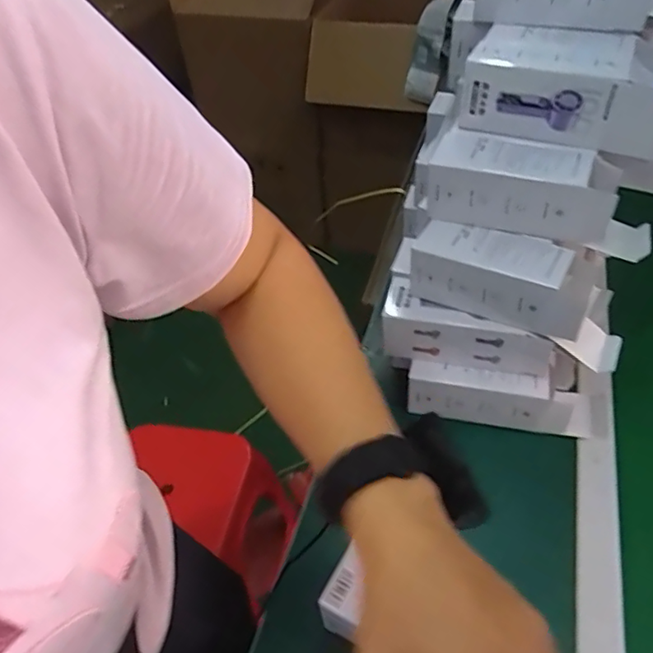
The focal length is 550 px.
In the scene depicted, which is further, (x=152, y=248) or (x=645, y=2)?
(x=645, y=2)

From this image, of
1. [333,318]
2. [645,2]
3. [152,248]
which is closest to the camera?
[152,248]

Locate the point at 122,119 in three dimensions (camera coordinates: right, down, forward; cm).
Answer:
(-7.9, -8.0, 22.0)

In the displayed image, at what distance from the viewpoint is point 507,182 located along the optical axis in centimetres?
56.0

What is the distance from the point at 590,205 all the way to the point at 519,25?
0.25 meters

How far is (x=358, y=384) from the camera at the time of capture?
1.127 ft

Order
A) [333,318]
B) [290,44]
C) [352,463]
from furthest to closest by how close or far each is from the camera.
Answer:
1. [290,44]
2. [333,318]
3. [352,463]

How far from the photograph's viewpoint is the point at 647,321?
3.588ft

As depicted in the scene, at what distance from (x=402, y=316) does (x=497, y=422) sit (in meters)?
0.18

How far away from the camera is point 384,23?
146.3 cm

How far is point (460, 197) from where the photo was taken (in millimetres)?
600

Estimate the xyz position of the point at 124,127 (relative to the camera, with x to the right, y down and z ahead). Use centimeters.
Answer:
(-7.9, -7.8, 22.2)

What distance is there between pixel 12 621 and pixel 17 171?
0.15 metres

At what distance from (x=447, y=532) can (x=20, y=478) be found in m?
0.20

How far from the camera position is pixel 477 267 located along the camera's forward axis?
1.877 feet

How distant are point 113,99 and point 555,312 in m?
0.48

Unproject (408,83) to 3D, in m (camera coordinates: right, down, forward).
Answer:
(0.226, -0.660, 1.519)

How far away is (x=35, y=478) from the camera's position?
188mm

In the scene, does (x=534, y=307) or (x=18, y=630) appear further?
(x=534, y=307)

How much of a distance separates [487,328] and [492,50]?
1.004 feet

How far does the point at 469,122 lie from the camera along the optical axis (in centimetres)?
62.0

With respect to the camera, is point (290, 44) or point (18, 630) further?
point (290, 44)

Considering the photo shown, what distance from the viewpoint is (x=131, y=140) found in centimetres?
22.8
